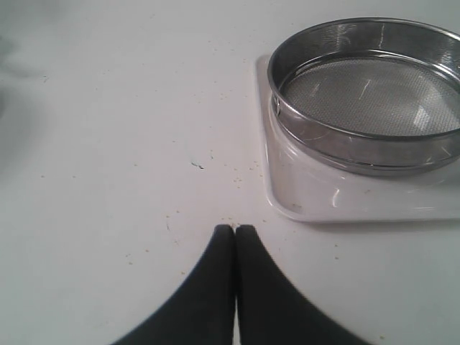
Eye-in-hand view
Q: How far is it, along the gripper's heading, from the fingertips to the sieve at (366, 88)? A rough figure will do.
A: 29 cm
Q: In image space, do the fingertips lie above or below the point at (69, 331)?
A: Above
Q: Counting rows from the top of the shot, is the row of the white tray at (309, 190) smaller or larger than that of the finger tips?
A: Smaller
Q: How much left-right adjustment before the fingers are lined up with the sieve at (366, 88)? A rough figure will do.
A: Right 15 cm
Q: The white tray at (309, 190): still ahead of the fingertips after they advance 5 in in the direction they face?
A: Yep
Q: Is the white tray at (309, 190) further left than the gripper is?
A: Nope
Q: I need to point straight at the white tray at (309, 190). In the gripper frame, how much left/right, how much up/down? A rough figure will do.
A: Right 7 cm, down 6 cm
